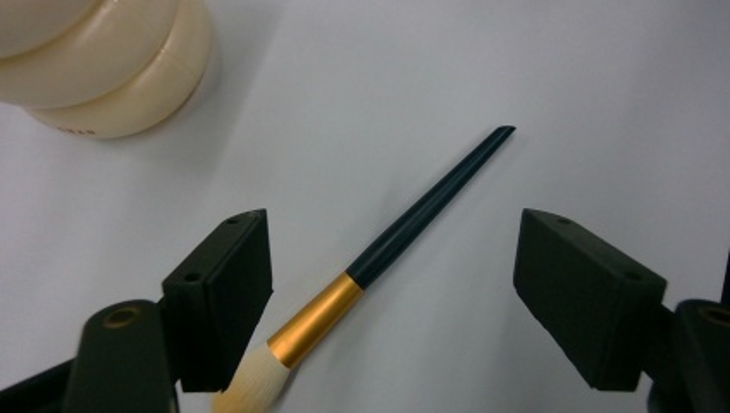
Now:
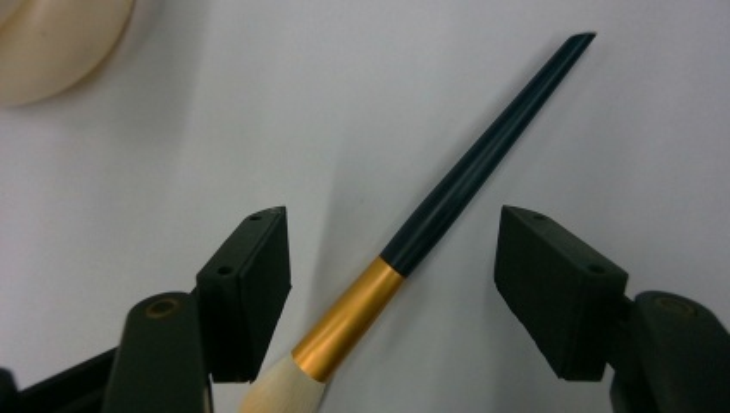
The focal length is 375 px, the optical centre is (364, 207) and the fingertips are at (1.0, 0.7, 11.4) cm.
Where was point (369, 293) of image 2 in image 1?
[334, 298]
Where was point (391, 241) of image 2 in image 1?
[355, 261]
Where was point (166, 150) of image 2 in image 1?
[201, 179]
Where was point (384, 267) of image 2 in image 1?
[348, 280]
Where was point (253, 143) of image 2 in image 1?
[266, 179]
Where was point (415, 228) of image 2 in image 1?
[374, 251]
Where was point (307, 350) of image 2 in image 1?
[280, 339]
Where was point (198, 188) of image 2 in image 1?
[219, 208]
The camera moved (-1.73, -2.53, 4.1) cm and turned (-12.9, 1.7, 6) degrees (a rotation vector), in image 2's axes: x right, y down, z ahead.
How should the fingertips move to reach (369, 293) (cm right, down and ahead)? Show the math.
Match in image 1: (334, 298)
Lens distortion: small
Without the rotation = (334, 298) rotated by (12.9, -1.7, -6) degrees = (329, 215)
Parallax in y = 215 − 293 = -78 px
Pixels from centre = 215 − 207 = 8 px
Depth = (focal length × move down − pixels from centre × move ahead) / parallax = (375 × (-2.53) − 8 × 4.1) / (-78) = (-948.75 − 32.8) / (-78) = -981.55 / (-78) = 12.6 cm
Right of the camera = (x − centre x) × depth / focal length = (369 − 364) × 12.6 / 375 = 0.2 cm
Down from the camera = (y − centre y) × depth / focal length = (293 − 207) × 12.6 / 375 = 2.9 cm
Offset = (right, down, depth) − fingertips = (0.2, 2.9, 12.6) − (1.0, 0.7, 11.4) = (-0.8, 2.2, 1.2) cm
Would the fingertips close on that exact spot? no
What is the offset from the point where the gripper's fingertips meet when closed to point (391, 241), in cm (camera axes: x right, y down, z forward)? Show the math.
Match in image 1: (355, 261)
Lens distortion: small
Without the rotation = (355, 261) rotated by (12.9, -1.7, -6) degrees = (345, 178)
Parallax in y = 178 − 241 = -63 px
Pixels from centre = 178 − 207 = -29 px
Depth = (focal length × move down − pixels from centre × move ahead) / parallax = (375 × (-2.53) − (-29) × 4.1) / (-63) = (-948.75 − (-118.9)) / (-63) = -829.85 / (-63) = 13.2 cm
Right of the camera = (x − centre x) × depth / focal length = (391 − 364) × 13.2 / 375 = 1.0 cm
Down from the camera = (y − centre y) × depth / focal length = (241 − 207) × 13.2 / 375 = 1.2 cm
Offset = (right, down, depth) − fingertips = (1.0, 1.2, 13.2) − (1.0, 0.7, 11.4) = (0.0, 0.5, 1.8) cm
Would the fingertips close on that exact spot? no
